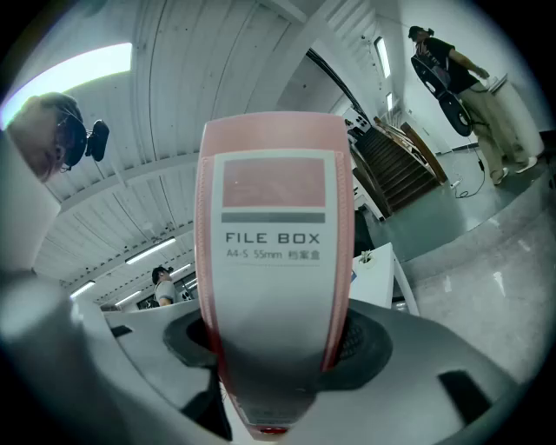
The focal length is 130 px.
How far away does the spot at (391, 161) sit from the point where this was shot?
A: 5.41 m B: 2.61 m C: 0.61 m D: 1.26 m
B
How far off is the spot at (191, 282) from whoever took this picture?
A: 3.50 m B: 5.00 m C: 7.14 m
B
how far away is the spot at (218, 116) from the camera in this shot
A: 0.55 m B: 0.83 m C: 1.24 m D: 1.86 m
C
